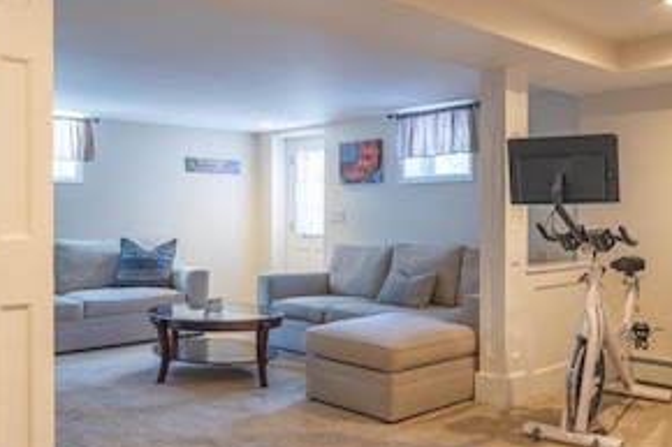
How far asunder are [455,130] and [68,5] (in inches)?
125

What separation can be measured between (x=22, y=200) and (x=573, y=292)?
11.1 ft

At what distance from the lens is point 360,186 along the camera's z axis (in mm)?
7352

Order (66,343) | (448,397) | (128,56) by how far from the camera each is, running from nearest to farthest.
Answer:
(448,397) < (128,56) < (66,343)

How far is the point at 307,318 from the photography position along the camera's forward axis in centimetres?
598

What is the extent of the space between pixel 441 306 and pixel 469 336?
1332 millimetres

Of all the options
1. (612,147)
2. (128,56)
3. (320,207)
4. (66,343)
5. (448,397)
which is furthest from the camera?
(320,207)

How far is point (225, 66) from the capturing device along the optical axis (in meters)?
5.15

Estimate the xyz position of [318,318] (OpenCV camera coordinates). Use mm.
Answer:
(-101, 779, 5887)

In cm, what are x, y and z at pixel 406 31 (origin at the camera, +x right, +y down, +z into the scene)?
(36, -93, 341)

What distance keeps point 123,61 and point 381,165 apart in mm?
2716

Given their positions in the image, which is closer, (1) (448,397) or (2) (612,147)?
(2) (612,147)

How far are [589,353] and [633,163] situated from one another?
1.77m

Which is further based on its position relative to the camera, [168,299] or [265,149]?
[265,149]

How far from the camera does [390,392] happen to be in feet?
12.7

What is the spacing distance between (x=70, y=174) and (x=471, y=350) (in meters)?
4.89

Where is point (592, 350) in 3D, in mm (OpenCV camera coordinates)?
(1287, 645, 3336)

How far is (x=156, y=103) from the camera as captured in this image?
22.4 ft

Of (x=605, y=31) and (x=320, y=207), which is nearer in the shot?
(x=605, y=31)

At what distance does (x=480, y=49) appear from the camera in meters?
3.69

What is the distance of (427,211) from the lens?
6575 mm

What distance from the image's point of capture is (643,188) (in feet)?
14.6

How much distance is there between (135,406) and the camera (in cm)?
454
